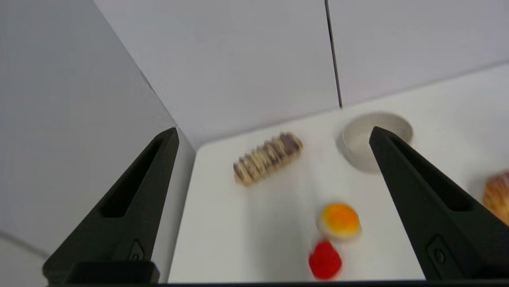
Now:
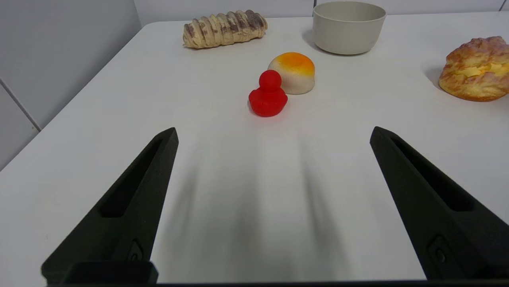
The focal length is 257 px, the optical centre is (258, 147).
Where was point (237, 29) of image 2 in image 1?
[278, 161]
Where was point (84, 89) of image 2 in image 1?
[175, 256]
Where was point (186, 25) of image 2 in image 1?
[235, 167]
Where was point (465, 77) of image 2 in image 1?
[507, 213]
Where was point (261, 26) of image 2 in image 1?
[297, 149]
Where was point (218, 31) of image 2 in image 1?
[262, 168]
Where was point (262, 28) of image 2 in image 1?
[298, 150]
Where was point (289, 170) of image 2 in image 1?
out of view
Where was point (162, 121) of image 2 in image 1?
out of view
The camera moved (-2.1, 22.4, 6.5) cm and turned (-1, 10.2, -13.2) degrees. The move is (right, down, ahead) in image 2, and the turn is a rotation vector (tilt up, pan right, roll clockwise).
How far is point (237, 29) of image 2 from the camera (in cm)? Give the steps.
Same point in image 1: (278, 161)
Lens distortion: small
Without the rotation = (278, 161) rotated by (1, -10.2, 13.2) degrees = (229, 156)
Disparity in y = 156 - 29 = 127 px
Pixels from centre = 156 - 147 = 9 px
Depth = (focal length * move down - pixels from centre * move ahead) / disparity = (257 * 22.4 - 9 * 6.5) / 127 = (5756.8 - 58.5) / 127 = 5698.3 / 127 = 44.9 cm
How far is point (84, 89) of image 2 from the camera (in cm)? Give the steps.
Same point in image 1: (175, 256)
Lens distortion: small
Without the rotation = (175, 256) rotated by (1, -10.2, 13.2) degrees = (97, 231)
Disparity in y = 231 - 89 = 142 px
Pixels from centre = 231 - 147 = 84 px
Depth = (focal length * move down - pixels from centre * move ahead) / disparity = (257 * 22.4 - 84 * 6.5) / 142 = (5756.8 - 546) / 142 = 5210.8 / 142 = 36.7 cm
